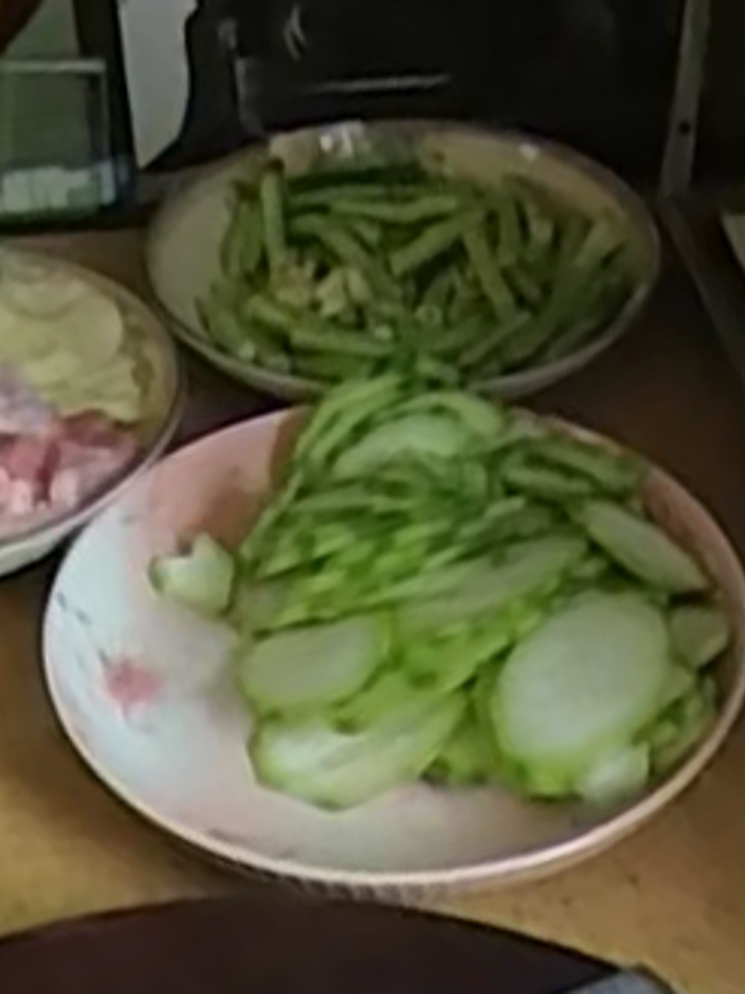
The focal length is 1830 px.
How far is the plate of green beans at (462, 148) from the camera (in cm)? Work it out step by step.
Endpoints: (145, 264), (660, 257)
Real span ≈ 20.2 cm
Apparent span = √((660 − 145)² + (264 − 257)²) = 515 px
Distance from the camera = focal length × real span / apparent span = 1830 × 20.2 / 515 = 71.8 cm
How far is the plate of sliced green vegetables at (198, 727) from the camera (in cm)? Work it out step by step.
Endpoints: (45, 607), (741, 714)
Real span ≈ 21.5 cm
Apparent span = √((741 − 45)² + (714 − 607)²) = 704 px
Distance from the camera = focal length × real span / apparent span = 1830 × 21.5 / 704 = 55.9 cm
